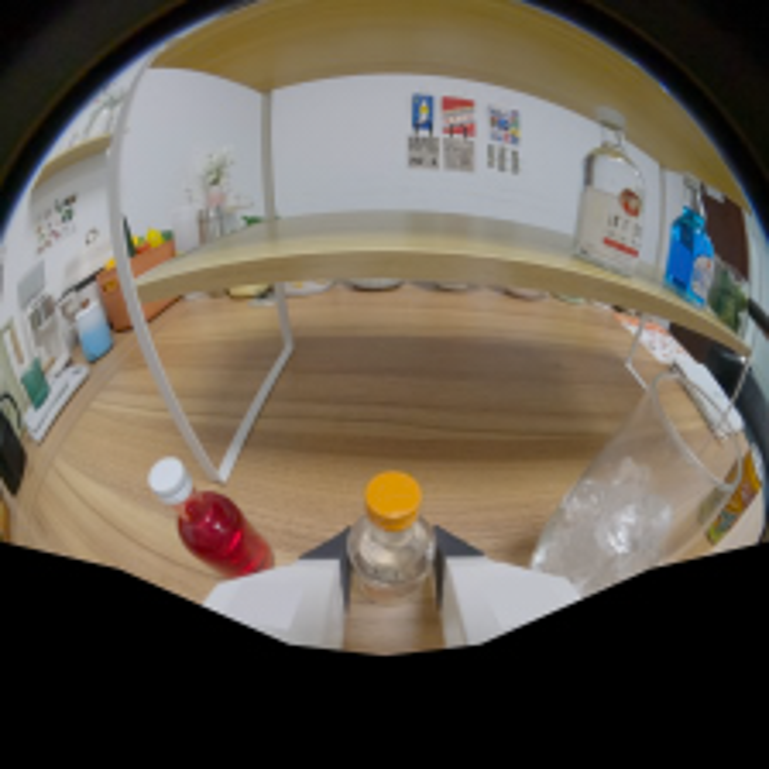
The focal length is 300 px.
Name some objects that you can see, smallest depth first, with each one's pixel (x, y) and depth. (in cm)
1. wooden shelf: [331, 245]; 10.4 cm
2. red liquid bottle: [214, 530]; 10.7 cm

